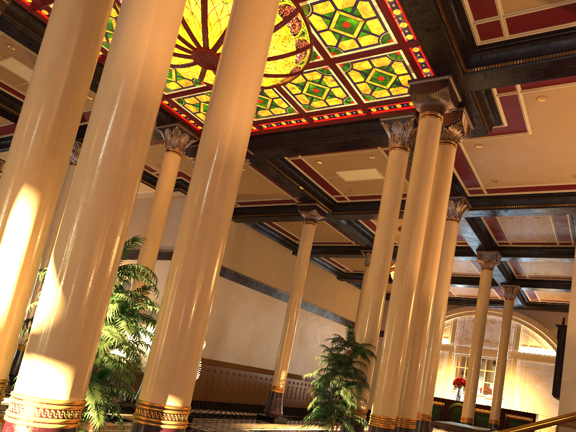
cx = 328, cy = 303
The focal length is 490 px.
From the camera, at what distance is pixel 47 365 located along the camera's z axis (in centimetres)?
255

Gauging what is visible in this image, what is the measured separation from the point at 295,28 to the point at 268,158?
13.9 ft

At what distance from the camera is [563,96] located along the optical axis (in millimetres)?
7656

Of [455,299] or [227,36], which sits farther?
[455,299]

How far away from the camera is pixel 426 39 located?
21.4ft

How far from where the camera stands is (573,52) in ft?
20.9

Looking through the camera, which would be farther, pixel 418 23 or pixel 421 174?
pixel 421 174

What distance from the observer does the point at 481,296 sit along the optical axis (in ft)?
48.0

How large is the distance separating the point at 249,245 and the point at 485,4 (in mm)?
11916

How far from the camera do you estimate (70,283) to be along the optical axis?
262 cm

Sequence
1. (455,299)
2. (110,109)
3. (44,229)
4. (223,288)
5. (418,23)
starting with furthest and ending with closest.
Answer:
(455,299), (223,288), (418,23), (44,229), (110,109)

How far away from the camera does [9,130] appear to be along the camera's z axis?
499 inches

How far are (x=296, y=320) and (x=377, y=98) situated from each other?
6.23 meters

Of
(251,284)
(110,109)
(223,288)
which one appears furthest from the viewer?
(251,284)

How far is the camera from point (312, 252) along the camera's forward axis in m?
18.7

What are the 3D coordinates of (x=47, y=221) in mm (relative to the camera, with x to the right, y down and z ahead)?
(-1880, -545, 3282)

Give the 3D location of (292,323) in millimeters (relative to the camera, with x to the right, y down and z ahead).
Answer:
(-881, 527, 12881)

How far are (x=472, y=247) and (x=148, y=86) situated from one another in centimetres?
1298

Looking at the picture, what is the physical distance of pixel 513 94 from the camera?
7.82m

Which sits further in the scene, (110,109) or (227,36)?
(227,36)

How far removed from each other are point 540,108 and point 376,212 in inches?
223

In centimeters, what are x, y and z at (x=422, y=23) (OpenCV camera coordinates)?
(117, -357, 624)

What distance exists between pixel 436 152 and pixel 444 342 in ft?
57.6
